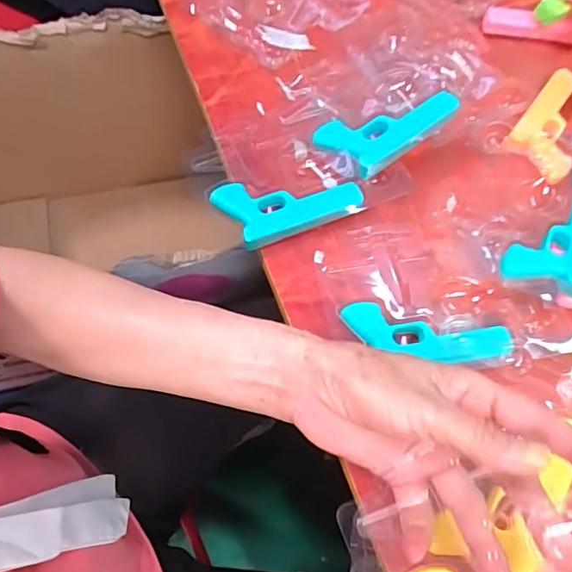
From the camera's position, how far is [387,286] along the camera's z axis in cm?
41.7

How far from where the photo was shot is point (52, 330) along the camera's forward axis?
32.7 centimetres

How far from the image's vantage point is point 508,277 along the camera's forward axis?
0.401 metres

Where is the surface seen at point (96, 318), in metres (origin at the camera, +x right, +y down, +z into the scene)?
(-0.123, 0.022, 0.326)

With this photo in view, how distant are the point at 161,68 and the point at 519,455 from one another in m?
0.752

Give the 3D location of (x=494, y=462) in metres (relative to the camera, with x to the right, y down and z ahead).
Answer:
(0.102, 0.088, 0.253)

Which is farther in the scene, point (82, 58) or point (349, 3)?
point (82, 58)

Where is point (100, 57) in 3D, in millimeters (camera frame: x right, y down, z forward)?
(-272, -326, 783)

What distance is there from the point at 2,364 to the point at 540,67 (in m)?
0.733

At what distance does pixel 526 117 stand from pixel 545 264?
0.167m

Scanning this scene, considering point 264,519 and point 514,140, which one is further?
point 264,519

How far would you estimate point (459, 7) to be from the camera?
584 mm

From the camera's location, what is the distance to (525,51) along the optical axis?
0.560m

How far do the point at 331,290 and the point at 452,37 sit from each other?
32.1cm

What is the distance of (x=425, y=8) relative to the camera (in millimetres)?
587

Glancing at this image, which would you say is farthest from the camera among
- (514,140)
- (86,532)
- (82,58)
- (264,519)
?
(264,519)

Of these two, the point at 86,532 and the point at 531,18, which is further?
the point at 531,18

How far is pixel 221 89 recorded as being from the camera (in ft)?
1.725

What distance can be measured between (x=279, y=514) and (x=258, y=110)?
28.11 inches

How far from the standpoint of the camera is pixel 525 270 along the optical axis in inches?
15.86

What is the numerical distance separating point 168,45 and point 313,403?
66.1cm

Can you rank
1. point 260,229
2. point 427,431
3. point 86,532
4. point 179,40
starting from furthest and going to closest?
point 179,40 → point 260,229 → point 86,532 → point 427,431

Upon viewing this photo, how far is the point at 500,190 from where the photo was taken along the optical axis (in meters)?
0.470
